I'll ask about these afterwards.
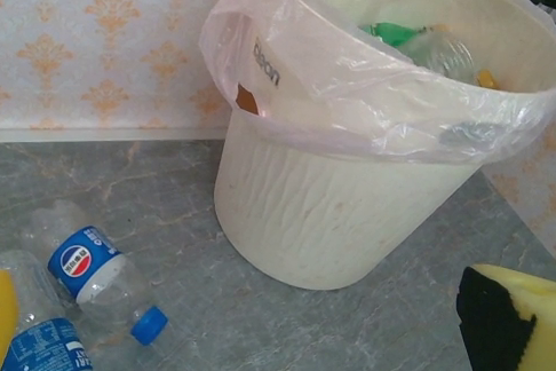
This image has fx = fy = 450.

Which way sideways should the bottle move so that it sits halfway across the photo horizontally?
right
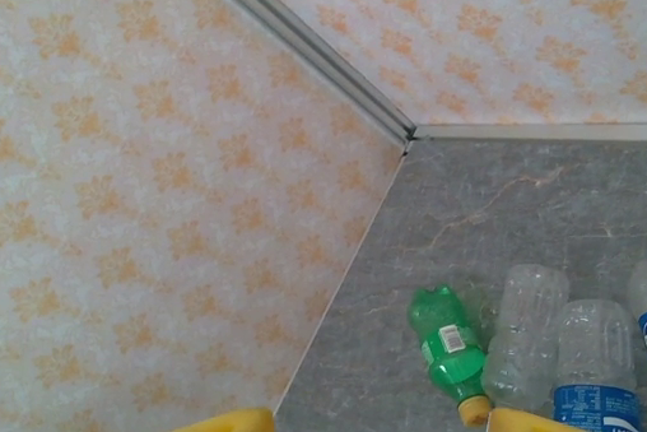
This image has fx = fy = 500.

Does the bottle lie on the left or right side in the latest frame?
right
